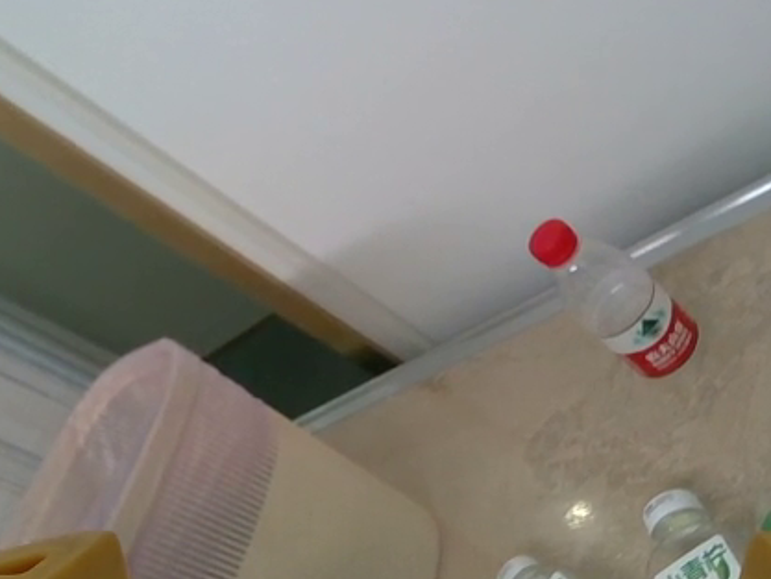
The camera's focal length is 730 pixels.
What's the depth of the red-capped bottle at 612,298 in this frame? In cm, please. 52.3 cm from the camera.
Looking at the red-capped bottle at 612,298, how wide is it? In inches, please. It measures about 2.3 in.
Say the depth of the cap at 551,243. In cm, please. The depth is 49.7 cm.
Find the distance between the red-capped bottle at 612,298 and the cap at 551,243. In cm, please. Somewhere around 6.7 cm.
